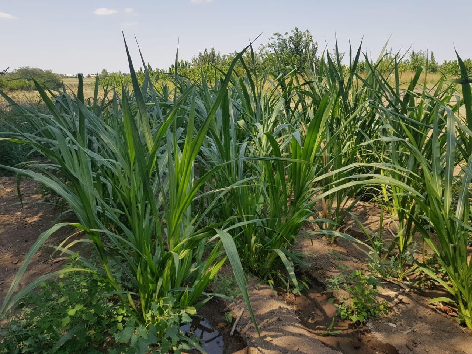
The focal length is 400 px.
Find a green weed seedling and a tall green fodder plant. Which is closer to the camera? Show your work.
Green weed seedling: at (356, 295), depth ≈ 201.6 cm
Tall green fodder plant: at (399, 156), depth ≈ 246.6 cm
Depths: 201.6 < 246.6
Closer to the camera: green weed seedling
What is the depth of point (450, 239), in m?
1.828
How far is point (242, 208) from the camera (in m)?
2.051
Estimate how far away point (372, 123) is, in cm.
275.0
